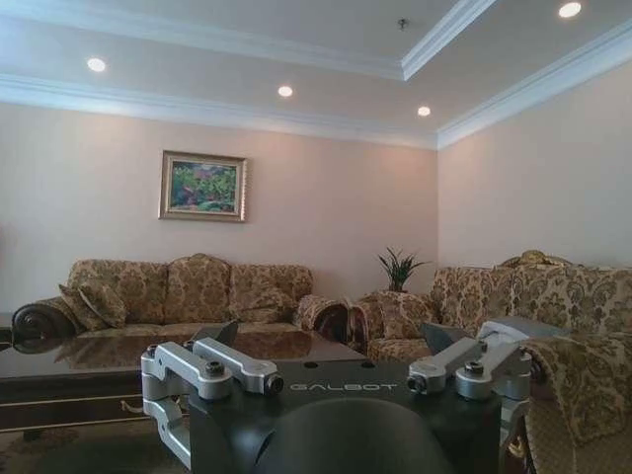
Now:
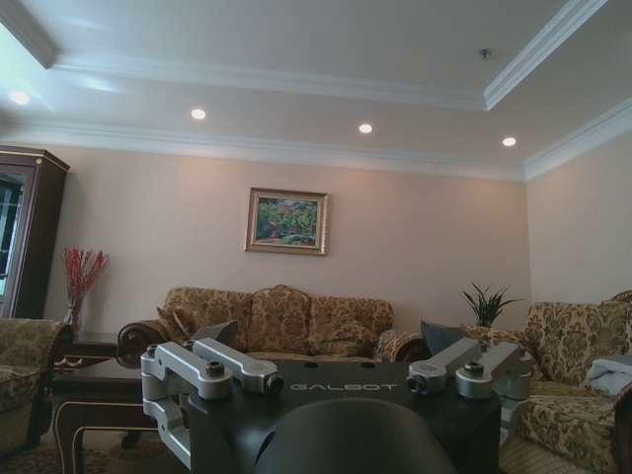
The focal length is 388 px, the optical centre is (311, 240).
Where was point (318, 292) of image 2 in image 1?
[238, 260]
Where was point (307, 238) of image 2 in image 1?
[226, 204]
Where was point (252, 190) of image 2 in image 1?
[165, 153]
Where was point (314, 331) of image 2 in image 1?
[234, 300]
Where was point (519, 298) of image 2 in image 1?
[428, 261]
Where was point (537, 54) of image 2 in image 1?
[451, 29]
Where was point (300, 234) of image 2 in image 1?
[218, 200]
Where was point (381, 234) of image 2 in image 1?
[301, 200]
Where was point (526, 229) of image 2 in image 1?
[436, 195]
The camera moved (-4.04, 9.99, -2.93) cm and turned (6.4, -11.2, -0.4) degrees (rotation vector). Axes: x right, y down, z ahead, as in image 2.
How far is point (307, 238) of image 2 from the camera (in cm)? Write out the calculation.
In image 1: (226, 204)
Lens distortion: small
Corrected for the turn = (226, 204) rotated by (-6.4, 11.2, 0.4) degrees = (304, 248)
Shift in y = 248 - 238 = 10 px
Pixels from centre = 248 - 240 = 8 px
Depth = (focal length * move down - pixels from centre * move ahead) / shift = (388 * 9.99 - 8 * (-2.93)) / 10 = (3876.12 - (-23.44)) / 10 = 3899.56 / 10 = 390.0 cm
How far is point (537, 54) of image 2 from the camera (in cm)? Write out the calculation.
In image 1: (451, 29)
Lens distortion: small
Corrected for the turn = (451, 29) rotated by (-6.4, 11.2, 0.4) degrees = (535, 67)
Shift in y = 67 - 54 = 13 px
Pixels from centre = 67 - 240 = -173 px
Depth = (focal length * move down - pixels from centre * move ahead) / shift = (388 * 9.99 - (-173) * (-2.93)) / 13 = (3876.12 - 506.89) / 13 = 3369.23 / 13 = 259.2 cm
